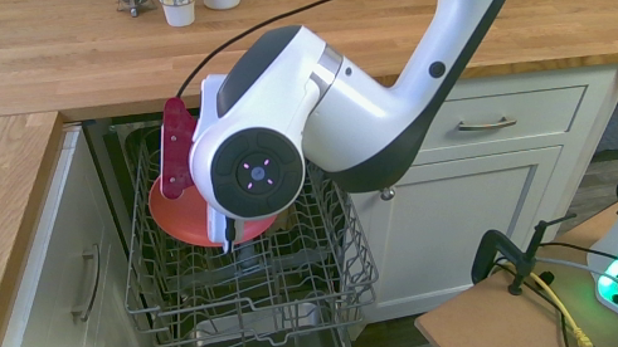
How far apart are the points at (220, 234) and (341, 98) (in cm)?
21.8
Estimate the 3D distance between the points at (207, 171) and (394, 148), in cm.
16.5
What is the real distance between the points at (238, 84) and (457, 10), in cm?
19.3
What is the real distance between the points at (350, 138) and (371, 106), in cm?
3.5
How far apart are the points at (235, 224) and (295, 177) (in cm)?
18.8
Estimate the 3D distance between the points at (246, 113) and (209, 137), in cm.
4.3
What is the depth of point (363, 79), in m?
0.44
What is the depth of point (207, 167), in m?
0.38
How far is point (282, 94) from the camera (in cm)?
39.5
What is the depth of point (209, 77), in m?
0.55
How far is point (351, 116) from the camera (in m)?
0.42
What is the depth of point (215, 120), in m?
0.50
